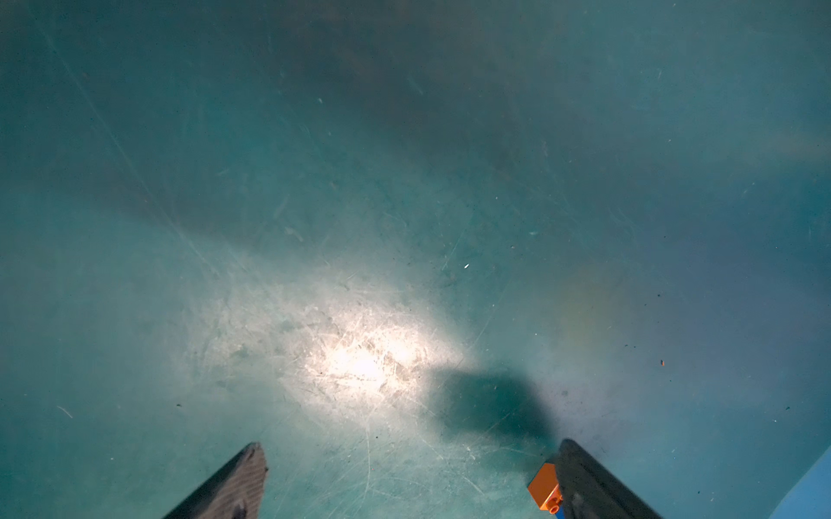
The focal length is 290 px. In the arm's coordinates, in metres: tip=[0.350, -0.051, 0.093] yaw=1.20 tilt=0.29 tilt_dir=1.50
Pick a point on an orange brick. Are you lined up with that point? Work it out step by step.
Orange brick: at (545, 488)
Spot straight below the gripper: (372, 313)
Gap right in the picture: about 0.151 m
Gap up in the picture: about -0.192 m
Picture right, in the arm's axes = (cos(yaw), sin(yaw)) = (cos(1.20), sin(1.20)) = (0.362, 0.932)
Picture up, in the arm's axes = (-sin(yaw), cos(yaw)) = (-0.932, 0.362)
Move = gap right * picture right + gap up * picture up = 0.151 * (0.362, 0.932) + (-0.192) * (-0.932, 0.362) = (0.234, 0.071) m
Goal = tip + move = (0.350, -0.051) + (0.234, 0.071) = (0.584, 0.020) m
Distance to move = sqrt(0.234^2 + 0.071^2) = 0.245 m
Lined up (within 0.02 m)? 0.245 >= 0.02, so no
